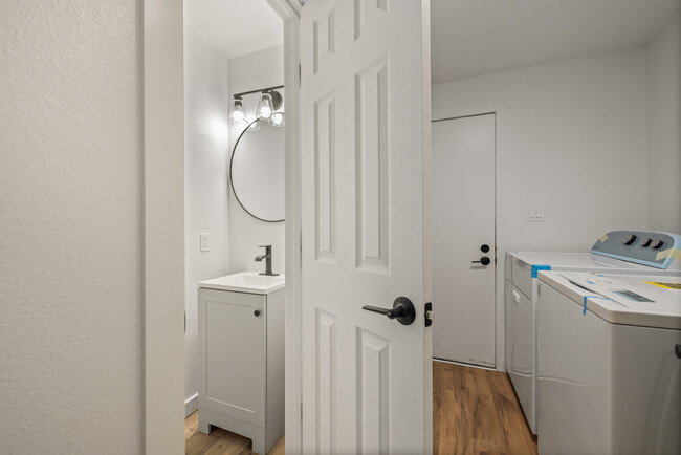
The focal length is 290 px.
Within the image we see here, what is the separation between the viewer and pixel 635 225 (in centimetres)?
211

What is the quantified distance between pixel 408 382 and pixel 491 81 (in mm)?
2602

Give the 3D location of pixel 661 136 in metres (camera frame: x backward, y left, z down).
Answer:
(-1.92, -2.13, -0.60)

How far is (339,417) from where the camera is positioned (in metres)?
0.98

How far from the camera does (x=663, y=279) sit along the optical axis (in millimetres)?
1293

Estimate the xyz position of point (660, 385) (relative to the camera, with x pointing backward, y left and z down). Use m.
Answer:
(-0.79, -0.87, 0.43)

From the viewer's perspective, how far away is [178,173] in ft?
2.23

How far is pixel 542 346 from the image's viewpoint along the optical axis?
143 cm

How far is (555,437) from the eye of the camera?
1.24 m

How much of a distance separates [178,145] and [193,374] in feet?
5.73

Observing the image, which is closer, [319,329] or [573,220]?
[319,329]

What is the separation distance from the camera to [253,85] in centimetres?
210

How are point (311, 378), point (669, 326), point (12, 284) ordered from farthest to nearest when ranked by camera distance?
point (311, 378)
point (669, 326)
point (12, 284)

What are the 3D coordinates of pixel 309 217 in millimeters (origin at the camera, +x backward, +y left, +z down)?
(-1146, 122, -39)

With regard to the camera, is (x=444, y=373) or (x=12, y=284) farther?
(x=444, y=373)

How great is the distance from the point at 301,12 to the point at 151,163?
95 centimetres

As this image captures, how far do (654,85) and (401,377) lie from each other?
8.84 ft

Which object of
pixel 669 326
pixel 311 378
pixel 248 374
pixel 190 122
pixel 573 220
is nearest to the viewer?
pixel 669 326

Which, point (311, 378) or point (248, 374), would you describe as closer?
point (311, 378)

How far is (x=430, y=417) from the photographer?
757mm

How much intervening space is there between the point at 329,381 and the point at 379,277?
19.0 inches

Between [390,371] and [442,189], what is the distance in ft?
6.93

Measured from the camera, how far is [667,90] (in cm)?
185
